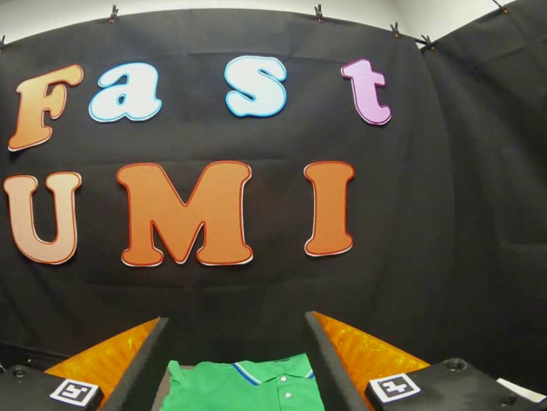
Pixel 238,346 has a depth from the camera of 78.3 cm.
The range from the camera to pixel 305,112 is 83.1 cm.
The estimated depth of pixel 316,120 from the camera is 83.9 cm.
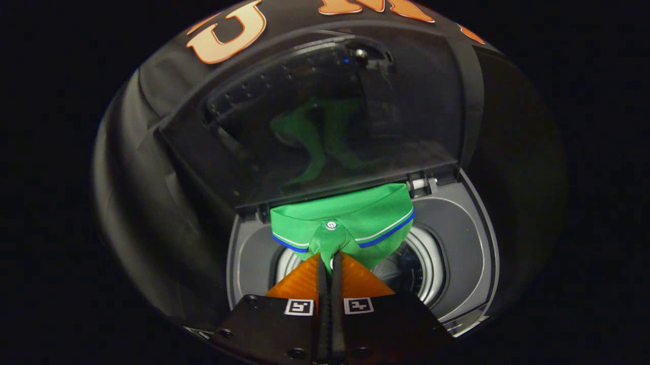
Pixel 203,231 has a depth from the camera of 46.8 cm.
The range from the camera to pixel 223,220 is 67.1 cm.
The estimated depth of pixel 206,214 from the camera is 55.8 cm.
